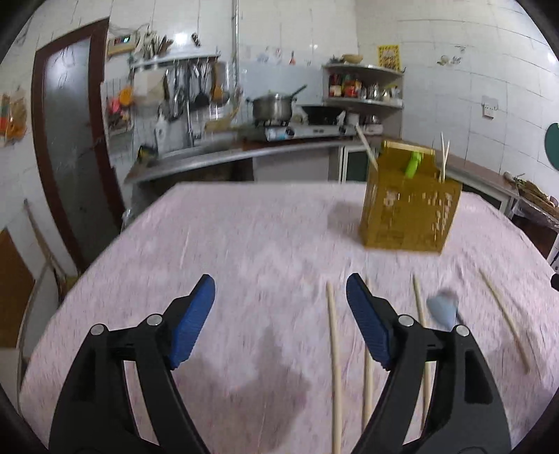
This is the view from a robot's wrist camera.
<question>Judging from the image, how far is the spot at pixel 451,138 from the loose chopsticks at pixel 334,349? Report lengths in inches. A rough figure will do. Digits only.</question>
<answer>73</answer>
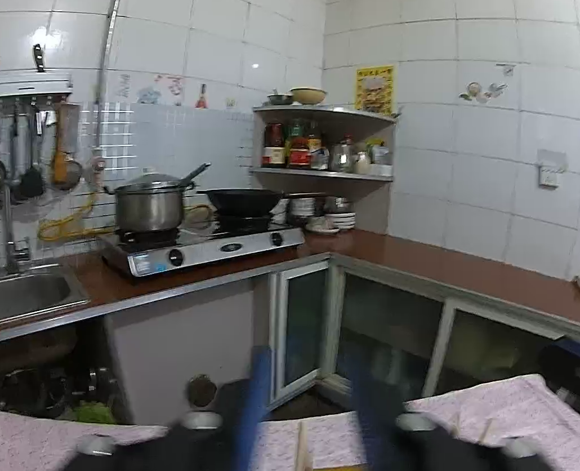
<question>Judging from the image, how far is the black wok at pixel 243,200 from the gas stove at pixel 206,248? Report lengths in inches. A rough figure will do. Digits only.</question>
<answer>11</answer>
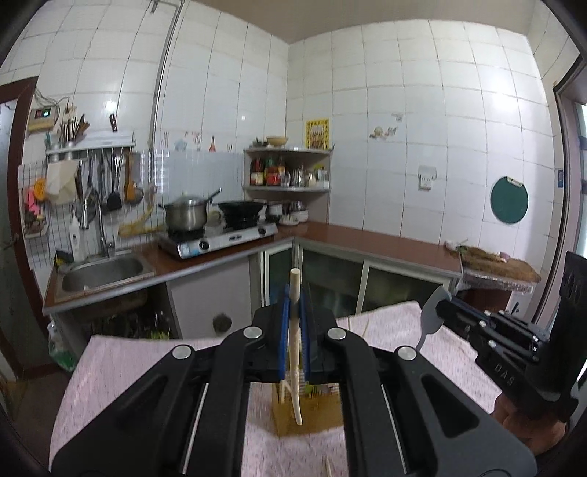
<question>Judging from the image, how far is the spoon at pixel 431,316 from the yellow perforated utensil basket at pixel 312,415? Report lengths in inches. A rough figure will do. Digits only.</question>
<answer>9</answer>
